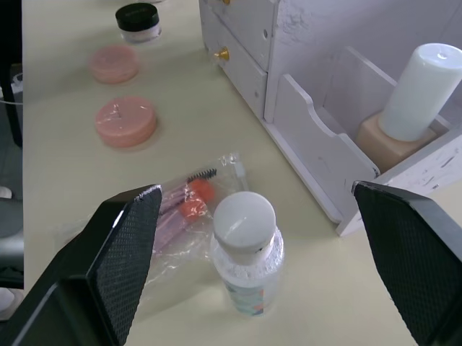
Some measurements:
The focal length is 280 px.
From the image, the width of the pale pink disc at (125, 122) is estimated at 5.4 cm.
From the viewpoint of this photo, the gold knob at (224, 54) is 27.4 cm away.
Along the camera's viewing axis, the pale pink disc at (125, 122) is 25.9 cm out.
